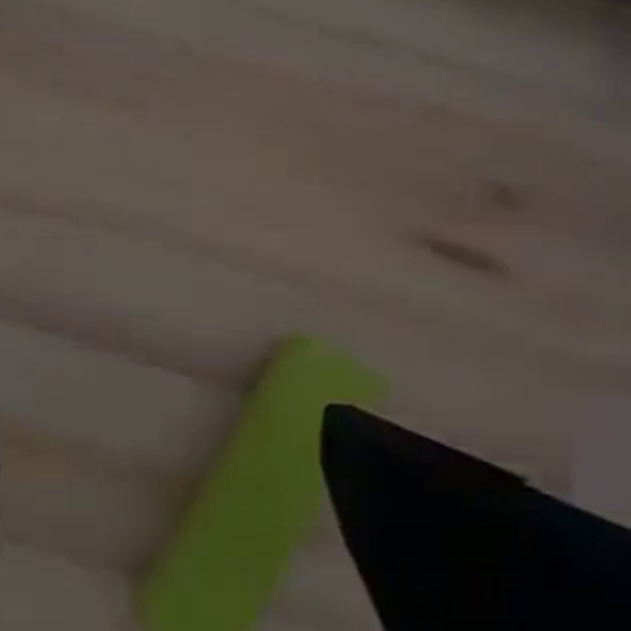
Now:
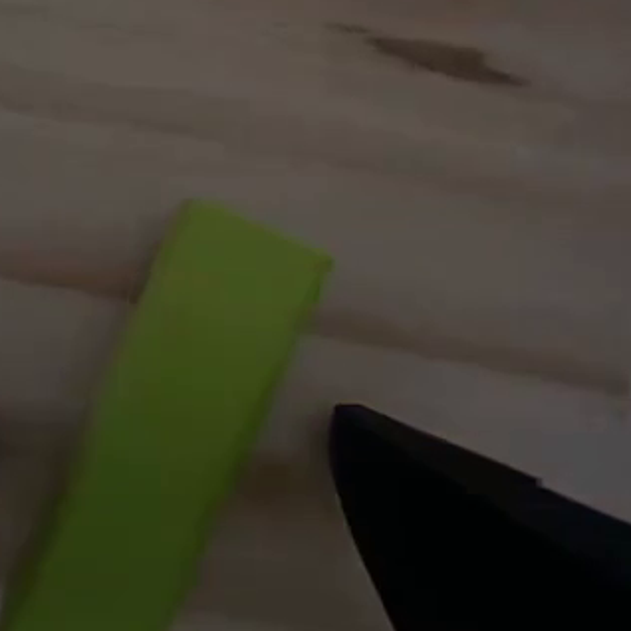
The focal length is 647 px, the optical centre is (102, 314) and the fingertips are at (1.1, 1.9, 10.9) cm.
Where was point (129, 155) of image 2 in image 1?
[250, 293]
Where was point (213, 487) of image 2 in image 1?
[293, 522]
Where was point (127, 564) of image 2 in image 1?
[229, 567]
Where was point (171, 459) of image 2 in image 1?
[266, 502]
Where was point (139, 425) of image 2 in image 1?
[247, 477]
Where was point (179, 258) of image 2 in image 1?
[284, 370]
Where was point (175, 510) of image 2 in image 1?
[266, 535]
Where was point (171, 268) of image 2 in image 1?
[281, 378]
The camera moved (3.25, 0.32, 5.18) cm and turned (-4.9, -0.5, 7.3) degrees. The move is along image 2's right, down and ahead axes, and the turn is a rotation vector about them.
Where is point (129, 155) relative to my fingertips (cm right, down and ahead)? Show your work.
Match in image 1: (250, 293)
Lens distortion: small
Corrected for the turn = (250, 293) rotated by (4.9, 0.5, -7.3) degrees = (250, 218)
Disparity in x = 250 − 129 = 121 px
Pixels from centre = 250 − 102 = 148 px
Depth = (focal length × move right − pixels from centre × move ahead) ÷ disparity = (647 × 3.25 − 148 × 5.18) ÷ 121 = (2102.75 − 766.64) ÷ 121 = 1336.11 ÷ 121 = 11.0 cm
Right of the camera = (x − centre x) × depth ÷ focal length = (129 − 102) × 11.0 ÷ 647 = 0.5 cm
Down from the camera = (y − centre y) × depth ÷ focal length = (155 − 314) × 11.0 ÷ 647 = -2.7 cm
From the fingertips = (right, down, depth) − fingertips = (0.5, -2.7, 11.0) − (1.1, 1.9, 10.9) = (-0.6, -4.6, 0.1) cm
Is that point where the fingertips would close? no
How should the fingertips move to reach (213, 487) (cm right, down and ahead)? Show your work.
Match in image 1: (293, 522)
Lens distortion: small
Corrected for the turn = (293, 522) rotated by (4.9, 0.5, -7.3) degrees = (316, 438)
Disparity in x = 316 − 213 = 103 px
Pixels from centre = 316 − 102 = 214 px
Depth = (focal length × move right − pixels from centre × move ahead) ÷ disparity = (647 × 3.25 − 214 × 5.18) ÷ 103 = (2102.75 − 1108.52) ÷ 103 = 994.23 ÷ 103 = 9.7 cm
Right of the camera = (x − centre x) × depth ÷ focal length = (213 − 102) × 9.7 ÷ 647 = 1.7 cm
Down from the camera = (y − centre y) × depth ÷ focal length = (487 − 314) × 9.7 ÷ 647 = 2.6 cm
From the fingertips = (right, down, depth) − fingertips = (1.7, 2.6, 9.7) − (1.1, 1.9, 10.9) = (0.6, 0.7, -1.2) cm
Is that point where the fingertips would close? yes
